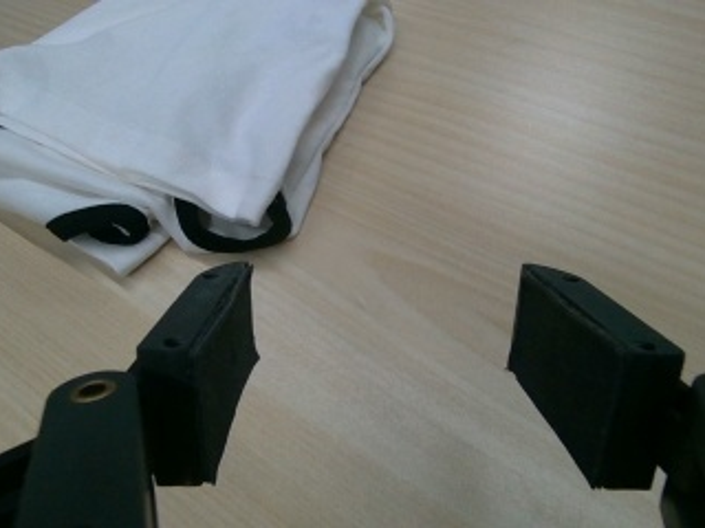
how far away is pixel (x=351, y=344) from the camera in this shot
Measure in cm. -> 16.5 cm
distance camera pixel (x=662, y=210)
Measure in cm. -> 19.4 cm
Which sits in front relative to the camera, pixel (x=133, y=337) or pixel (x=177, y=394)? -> Pixel (x=177, y=394)
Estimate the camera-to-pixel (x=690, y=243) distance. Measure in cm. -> 18.4 cm
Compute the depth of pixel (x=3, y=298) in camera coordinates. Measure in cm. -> 18.1 cm
